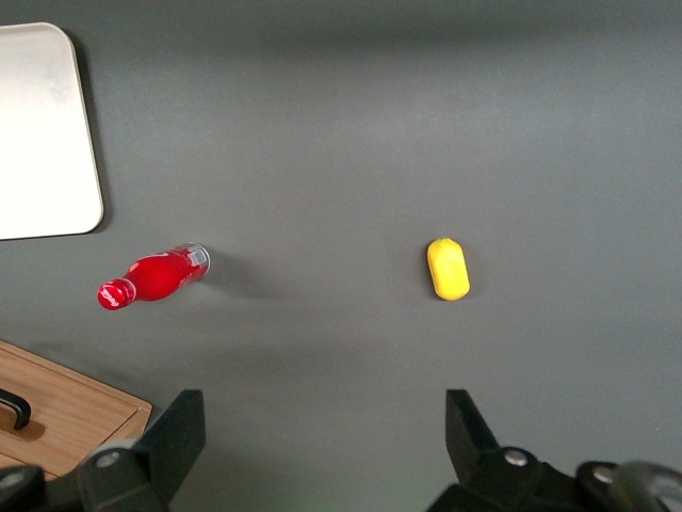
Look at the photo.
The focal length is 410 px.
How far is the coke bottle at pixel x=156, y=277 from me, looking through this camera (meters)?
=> approx. 0.440 meters
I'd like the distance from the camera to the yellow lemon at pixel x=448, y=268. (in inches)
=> approx. 20.1 inches
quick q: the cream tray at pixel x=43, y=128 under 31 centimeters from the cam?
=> no
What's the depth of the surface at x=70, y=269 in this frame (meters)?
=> approx. 0.576 meters
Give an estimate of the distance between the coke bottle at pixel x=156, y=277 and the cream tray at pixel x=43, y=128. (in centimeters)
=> approx. 29.5 centimeters
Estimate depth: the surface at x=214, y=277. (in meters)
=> approx. 0.570 meters
